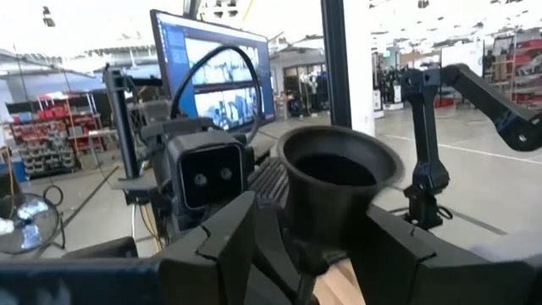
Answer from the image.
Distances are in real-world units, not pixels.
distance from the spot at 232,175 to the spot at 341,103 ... 40.2 cm
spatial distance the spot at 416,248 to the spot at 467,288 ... 1.7 cm
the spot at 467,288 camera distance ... 4.5 cm
